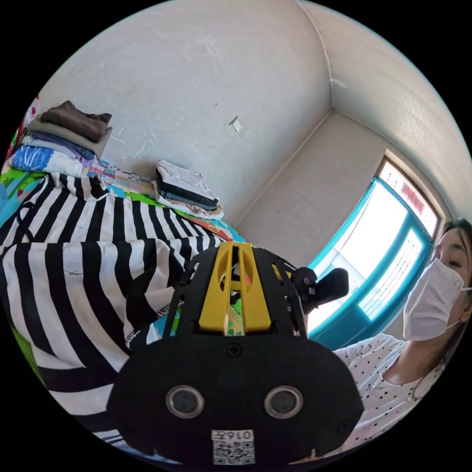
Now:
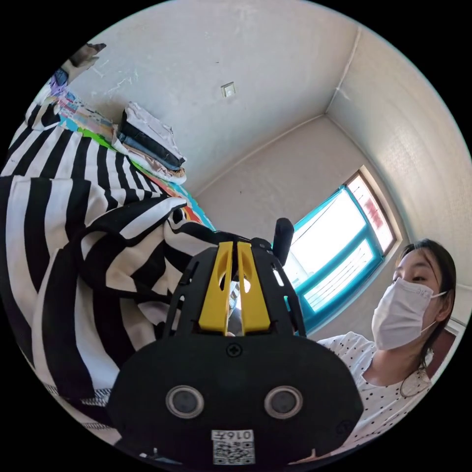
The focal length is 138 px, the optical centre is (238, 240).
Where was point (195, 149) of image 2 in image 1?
[227, 183]
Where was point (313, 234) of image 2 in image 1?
[358, 237]
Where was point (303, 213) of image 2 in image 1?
[342, 217]
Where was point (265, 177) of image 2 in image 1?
[298, 191]
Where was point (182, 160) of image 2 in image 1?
[216, 200]
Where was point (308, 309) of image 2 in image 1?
[364, 318]
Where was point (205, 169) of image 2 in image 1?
[240, 199]
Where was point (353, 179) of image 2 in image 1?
[382, 167]
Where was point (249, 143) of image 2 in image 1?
[273, 164]
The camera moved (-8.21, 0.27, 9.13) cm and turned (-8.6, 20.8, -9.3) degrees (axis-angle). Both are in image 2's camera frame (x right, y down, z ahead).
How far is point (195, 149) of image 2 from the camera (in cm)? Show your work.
Same point in image 1: (227, 183)
Lens distortion: too large to triangulate
Depth by eye ≈ 112.5 cm
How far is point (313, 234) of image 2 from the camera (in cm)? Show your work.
Same point in image 1: (358, 237)
Lens distortion: too large to triangulate
Depth by eye ≈ 188.5 cm
